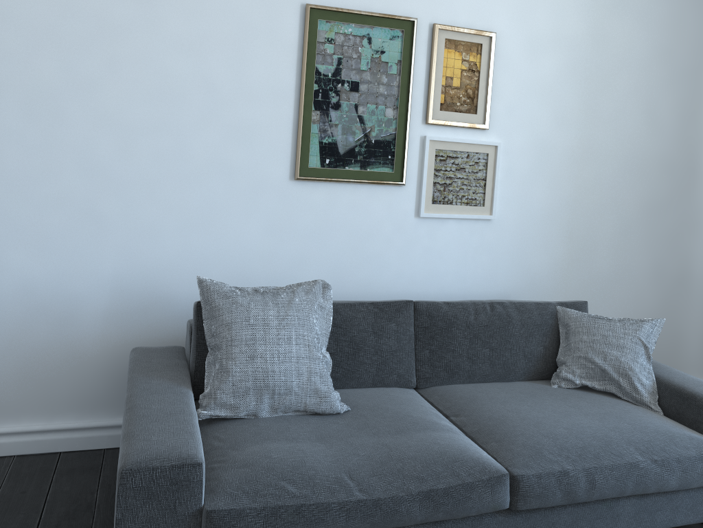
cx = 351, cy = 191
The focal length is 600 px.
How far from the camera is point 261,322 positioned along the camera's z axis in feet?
7.20

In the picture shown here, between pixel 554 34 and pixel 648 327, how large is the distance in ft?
5.13

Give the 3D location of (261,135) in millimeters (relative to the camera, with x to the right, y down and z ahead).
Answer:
(-414, -257, 2774)

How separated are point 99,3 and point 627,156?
2.84 m

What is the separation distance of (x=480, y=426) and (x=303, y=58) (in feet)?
5.69

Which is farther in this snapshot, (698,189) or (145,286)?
(698,189)

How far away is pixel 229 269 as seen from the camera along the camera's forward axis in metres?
2.77

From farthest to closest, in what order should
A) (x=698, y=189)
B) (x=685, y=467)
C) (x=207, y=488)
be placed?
(x=698, y=189), (x=685, y=467), (x=207, y=488)

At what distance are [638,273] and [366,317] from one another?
1859mm

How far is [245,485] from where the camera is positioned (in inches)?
67.6

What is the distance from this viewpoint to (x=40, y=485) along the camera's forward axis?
2.31 meters

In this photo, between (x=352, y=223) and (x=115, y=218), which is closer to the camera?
(x=115, y=218)

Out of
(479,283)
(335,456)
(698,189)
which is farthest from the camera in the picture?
(698,189)

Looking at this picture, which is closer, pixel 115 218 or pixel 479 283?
pixel 115 218

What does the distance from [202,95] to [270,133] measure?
1.13 ft

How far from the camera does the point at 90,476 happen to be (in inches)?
94.5

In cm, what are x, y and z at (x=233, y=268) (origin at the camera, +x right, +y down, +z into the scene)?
(-54, 35, 277)

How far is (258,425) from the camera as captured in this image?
6.78 ft

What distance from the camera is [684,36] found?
11.5 feet

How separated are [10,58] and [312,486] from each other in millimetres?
1998

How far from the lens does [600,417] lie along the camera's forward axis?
234cm

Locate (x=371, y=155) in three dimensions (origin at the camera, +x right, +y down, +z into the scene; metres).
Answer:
(0.10, -0.18, 2.95)

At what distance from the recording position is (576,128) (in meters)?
3.31
